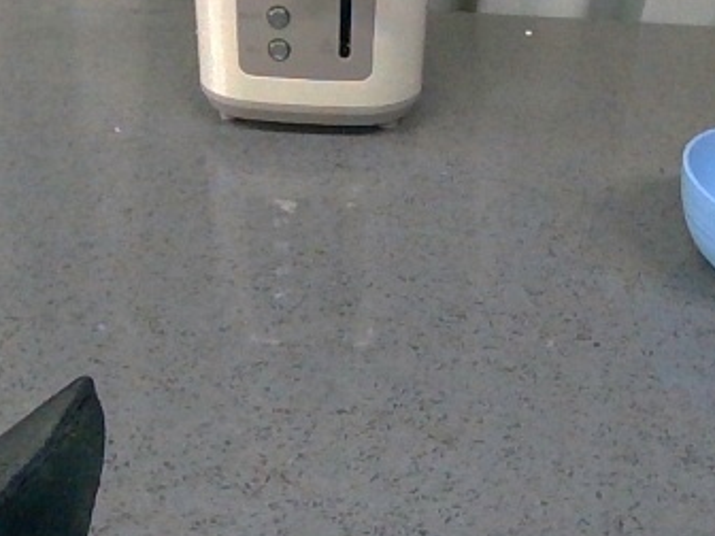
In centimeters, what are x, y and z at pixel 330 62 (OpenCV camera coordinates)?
(-1.7, -12.8, 52.3)

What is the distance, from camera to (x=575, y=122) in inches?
23.41

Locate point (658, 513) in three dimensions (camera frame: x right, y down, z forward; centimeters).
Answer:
(11.0, 9.0, 31.3)

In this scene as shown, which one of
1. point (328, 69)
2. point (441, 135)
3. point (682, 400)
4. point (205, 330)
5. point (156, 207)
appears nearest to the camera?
point (682, 400)

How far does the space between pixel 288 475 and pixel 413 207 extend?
8.23 inches

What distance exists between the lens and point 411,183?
0.513 m

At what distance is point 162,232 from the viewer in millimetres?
461

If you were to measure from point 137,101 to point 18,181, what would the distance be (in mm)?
130

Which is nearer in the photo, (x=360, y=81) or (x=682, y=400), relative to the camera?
(x=682, y=400)

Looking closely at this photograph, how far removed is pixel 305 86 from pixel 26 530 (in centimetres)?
47.3

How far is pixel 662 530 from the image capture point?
1.006ft

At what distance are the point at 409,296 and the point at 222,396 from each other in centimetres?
11.0

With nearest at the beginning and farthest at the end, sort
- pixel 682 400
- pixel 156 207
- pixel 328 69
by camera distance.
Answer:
pixel 682 400 → pixel 156 207 → pixel 328 69

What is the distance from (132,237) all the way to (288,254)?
0.279 feet

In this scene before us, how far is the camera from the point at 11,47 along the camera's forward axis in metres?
0.691

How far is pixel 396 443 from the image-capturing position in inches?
13.32

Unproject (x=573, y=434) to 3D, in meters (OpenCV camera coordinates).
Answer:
(0.087, 0.067, 0.345)

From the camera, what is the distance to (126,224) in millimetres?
466

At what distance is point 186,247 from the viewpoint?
450 mm

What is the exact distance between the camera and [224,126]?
0.571 meters

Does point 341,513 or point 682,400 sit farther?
point 682,400

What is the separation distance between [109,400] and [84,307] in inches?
2.73

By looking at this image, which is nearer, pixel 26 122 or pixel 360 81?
pixel 360 81
